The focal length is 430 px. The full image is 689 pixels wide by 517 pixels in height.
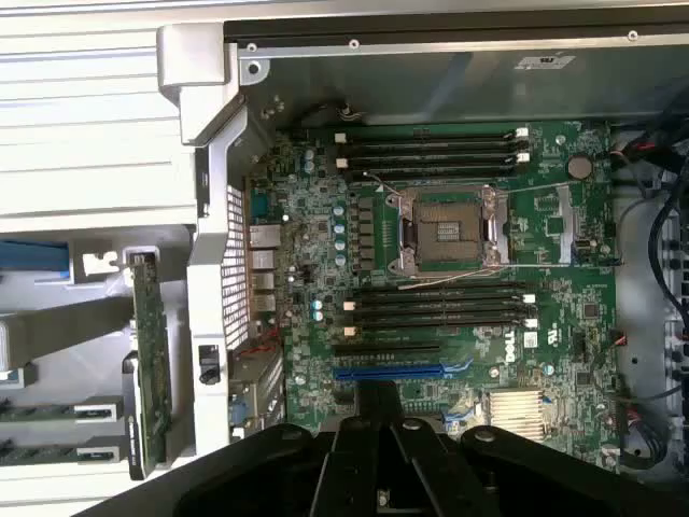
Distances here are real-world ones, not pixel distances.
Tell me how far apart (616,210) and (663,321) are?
0.102m

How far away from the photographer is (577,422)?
0.358 m

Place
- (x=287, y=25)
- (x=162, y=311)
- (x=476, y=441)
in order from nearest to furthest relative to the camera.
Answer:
1. (x=476, y=441)
2. (x=287, y=25)
3. (x=162, y=311)

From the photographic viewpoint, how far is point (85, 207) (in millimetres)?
378

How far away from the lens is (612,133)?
0.353 meters

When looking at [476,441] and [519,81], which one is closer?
[476,441]

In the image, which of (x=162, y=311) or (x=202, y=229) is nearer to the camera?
(x=202, y=229)

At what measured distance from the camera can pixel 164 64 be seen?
0.208m

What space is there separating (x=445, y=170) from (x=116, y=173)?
289 mm

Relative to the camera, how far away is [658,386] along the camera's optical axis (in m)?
0.356

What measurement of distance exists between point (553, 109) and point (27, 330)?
0.396 meters

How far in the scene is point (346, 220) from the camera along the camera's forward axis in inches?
13.98

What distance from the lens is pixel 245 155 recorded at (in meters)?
0.265

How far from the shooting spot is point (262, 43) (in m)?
0.205

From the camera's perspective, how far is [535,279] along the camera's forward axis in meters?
0.355

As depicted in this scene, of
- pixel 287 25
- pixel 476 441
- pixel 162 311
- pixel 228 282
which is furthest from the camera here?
pixel 162 311

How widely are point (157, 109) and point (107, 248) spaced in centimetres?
13.1

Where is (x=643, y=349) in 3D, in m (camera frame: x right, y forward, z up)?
(0.253, 0.354, -0.073)

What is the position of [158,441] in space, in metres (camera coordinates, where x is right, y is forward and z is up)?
(-0.144, 0.328, -0.139)

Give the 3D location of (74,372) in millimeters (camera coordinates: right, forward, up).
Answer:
(-238, 371, -96)

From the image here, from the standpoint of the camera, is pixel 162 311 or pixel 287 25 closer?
pixel 287 25

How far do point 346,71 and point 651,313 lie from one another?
1.049 ft

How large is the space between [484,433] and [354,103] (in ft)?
0.856
